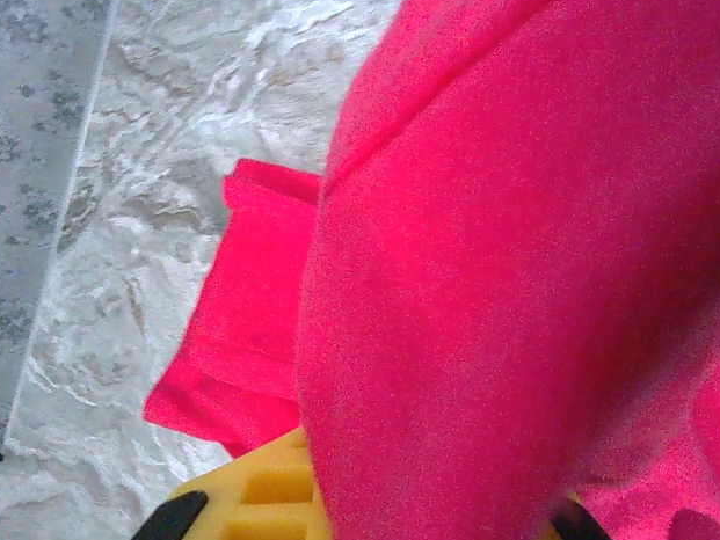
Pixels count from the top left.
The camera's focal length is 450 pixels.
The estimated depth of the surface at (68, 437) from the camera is 38.2 centimetres.
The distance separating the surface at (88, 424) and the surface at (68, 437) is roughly 2.7 centimetres.
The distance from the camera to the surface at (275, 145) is 32.5 centimetres.
